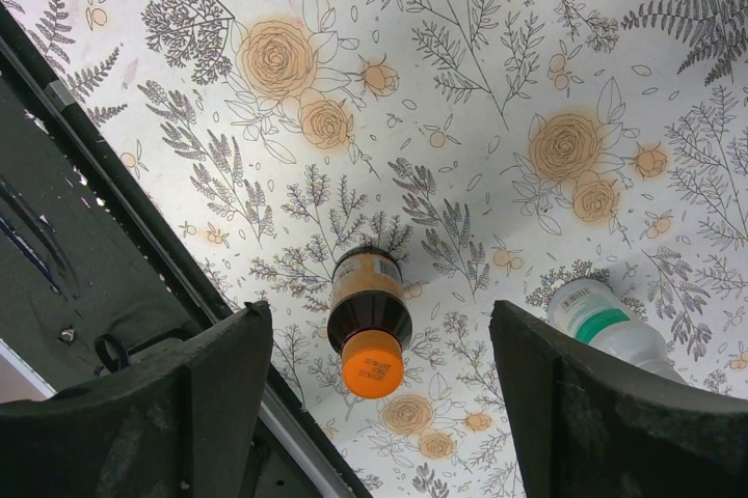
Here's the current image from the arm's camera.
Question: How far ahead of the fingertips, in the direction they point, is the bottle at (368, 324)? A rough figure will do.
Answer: around 3 centimetres

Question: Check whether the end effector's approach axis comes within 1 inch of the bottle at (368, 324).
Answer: no

